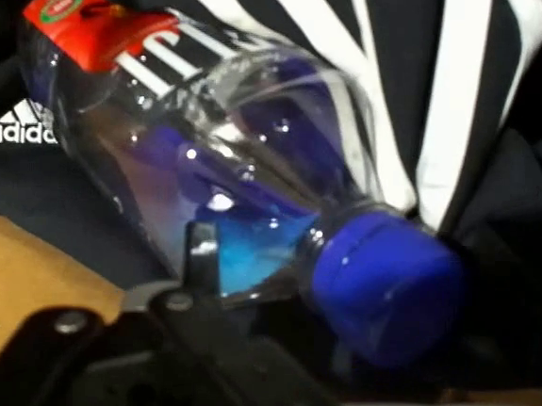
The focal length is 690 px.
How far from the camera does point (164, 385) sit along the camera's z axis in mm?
117

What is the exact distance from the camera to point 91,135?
205mm

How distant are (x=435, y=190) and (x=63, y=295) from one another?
12.0 centimetres

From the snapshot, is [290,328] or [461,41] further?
[290,328]

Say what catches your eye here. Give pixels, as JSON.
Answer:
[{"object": "clear plastic bottle", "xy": [271, 127]}]

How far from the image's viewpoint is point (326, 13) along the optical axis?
165mm

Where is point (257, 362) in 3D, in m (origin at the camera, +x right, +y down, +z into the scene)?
(-0.002, 0.023, 0.099)

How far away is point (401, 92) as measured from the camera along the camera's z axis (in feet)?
0.536

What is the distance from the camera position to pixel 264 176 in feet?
0.546

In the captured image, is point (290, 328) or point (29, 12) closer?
point (290, 328)

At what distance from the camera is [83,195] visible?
0.230 meters

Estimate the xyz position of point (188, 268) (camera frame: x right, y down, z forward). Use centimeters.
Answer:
(-1.7, 1.3, 14.0)

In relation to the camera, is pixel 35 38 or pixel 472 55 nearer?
pixel 472 55

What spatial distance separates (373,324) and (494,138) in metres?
0.054

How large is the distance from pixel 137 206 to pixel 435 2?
0.094 m

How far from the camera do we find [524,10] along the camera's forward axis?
0.516 ft

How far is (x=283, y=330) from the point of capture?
186mm

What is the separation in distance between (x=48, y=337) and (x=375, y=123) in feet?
0.307
